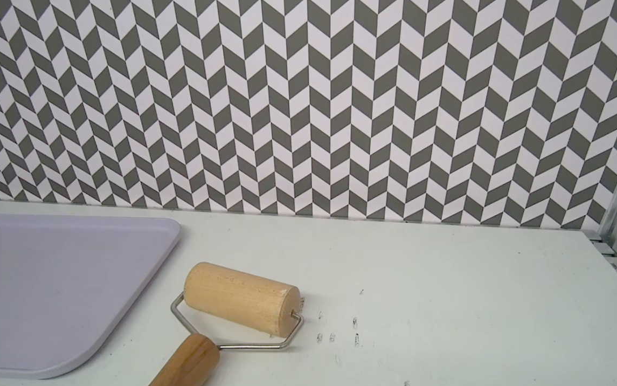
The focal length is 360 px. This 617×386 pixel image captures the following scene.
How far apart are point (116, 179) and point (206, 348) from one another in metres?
0.340

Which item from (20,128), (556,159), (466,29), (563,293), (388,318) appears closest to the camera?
(388,318)

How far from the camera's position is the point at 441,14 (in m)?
0.404

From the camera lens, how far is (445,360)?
28.0cm

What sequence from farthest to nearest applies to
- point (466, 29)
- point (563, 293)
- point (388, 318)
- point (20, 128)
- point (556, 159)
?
point (20, 128) → point (556, 159) → point (466, 29) → point (563, 293) → point (388, 318)

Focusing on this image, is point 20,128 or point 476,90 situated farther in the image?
point 20,128

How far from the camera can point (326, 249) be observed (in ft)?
1.418

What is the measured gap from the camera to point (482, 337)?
304mm

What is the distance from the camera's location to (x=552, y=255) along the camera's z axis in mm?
427

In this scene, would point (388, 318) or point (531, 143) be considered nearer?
point (388, 318)

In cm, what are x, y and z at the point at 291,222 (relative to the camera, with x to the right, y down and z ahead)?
(-2.3, 4.0, 48.7)

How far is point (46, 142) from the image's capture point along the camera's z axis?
1.626ft

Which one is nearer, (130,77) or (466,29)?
(466,29)

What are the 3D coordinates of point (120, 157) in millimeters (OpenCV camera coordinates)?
(-259, -43, 495)

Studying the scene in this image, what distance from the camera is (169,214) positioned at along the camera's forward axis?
20.00 inches

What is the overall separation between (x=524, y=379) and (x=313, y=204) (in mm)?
295

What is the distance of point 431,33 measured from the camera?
16.17 inches

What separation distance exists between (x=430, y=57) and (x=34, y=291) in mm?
474

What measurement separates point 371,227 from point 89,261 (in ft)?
1.127

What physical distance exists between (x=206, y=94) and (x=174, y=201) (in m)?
0.151

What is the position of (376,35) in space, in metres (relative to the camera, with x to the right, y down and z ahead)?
(0.072, -0.154, 0.416)

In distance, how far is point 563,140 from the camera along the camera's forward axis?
43.8 centimetres

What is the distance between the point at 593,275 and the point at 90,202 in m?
0.646
